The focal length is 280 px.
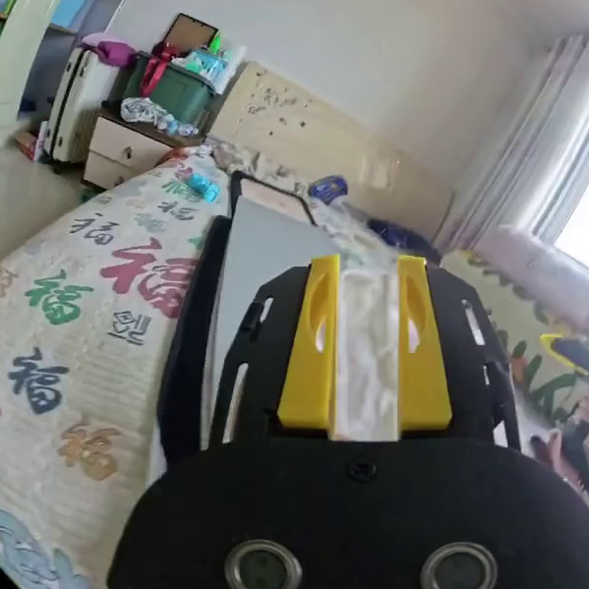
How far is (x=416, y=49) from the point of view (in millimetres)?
2446

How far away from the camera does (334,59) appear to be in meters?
2.61

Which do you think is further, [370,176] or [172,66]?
[370,176]

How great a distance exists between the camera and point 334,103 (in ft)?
9.61

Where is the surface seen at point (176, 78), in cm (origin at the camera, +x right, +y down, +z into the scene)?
(-141.5, -214.3, 227.2)

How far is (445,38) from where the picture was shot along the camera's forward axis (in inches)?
90.02

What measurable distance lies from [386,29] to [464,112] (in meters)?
1.68

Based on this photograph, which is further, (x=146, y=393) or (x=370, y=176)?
(x=370, y=176)

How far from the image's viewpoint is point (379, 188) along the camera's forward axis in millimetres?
3486

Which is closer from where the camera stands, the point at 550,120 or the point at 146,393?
the point at 146,393

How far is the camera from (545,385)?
46.40 inches

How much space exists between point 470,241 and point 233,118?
3412 millimetres

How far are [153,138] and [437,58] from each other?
3.67 m

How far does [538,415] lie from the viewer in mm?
1135

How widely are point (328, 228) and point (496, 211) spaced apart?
2.22 meters

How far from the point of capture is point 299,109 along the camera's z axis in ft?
9.66

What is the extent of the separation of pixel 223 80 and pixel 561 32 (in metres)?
5.23

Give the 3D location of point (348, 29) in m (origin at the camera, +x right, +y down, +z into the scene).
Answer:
(0.445, -3.258, 2.367)

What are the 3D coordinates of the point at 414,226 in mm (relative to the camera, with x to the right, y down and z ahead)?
(1790, -1007, 3794)

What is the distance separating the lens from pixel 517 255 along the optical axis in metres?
1.78

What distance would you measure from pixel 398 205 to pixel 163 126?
10.387 ft
